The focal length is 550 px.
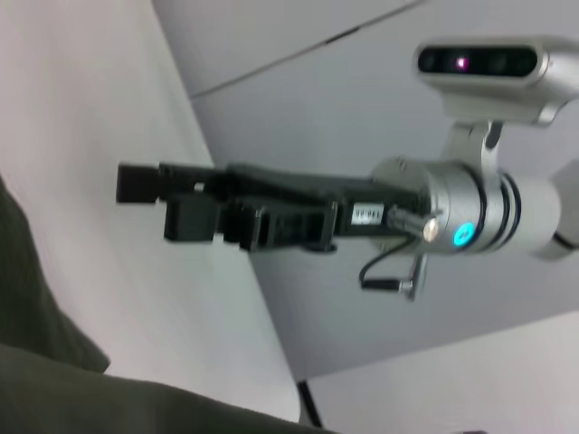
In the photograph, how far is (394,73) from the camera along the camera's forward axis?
1.888ft

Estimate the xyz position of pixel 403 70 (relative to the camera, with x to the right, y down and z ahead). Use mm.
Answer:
(124, -155, 573)

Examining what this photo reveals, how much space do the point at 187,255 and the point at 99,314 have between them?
0.145 m

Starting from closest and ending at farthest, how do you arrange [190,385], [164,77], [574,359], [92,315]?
[92,315], [190,385], [164,77], [574,359]

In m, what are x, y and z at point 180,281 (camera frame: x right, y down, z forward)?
(-0.085, 0.051, 0.457)

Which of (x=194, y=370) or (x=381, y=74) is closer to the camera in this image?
(x=194, y=370)

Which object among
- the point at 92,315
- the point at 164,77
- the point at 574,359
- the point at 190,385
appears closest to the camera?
the point at 92,315

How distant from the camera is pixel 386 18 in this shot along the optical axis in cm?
56.2

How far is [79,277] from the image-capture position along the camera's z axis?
0.337m

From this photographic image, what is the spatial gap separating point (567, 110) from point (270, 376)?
40.7cm

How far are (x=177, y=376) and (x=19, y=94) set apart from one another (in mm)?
221

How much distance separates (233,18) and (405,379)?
146.3 cm

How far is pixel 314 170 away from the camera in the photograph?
24.31 inches

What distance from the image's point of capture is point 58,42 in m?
0.396

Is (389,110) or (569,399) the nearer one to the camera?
(389,110)

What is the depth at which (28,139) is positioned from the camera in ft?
1.093

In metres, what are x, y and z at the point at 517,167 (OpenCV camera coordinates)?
(0.245, -0.055, 0.583)

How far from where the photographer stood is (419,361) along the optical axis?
1.734 meters

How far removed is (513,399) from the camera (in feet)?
5.316

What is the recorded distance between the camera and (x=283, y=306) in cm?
66.8

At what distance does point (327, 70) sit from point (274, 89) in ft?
0.200

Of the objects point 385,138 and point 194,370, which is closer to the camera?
point 194,370

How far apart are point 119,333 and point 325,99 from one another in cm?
34.6
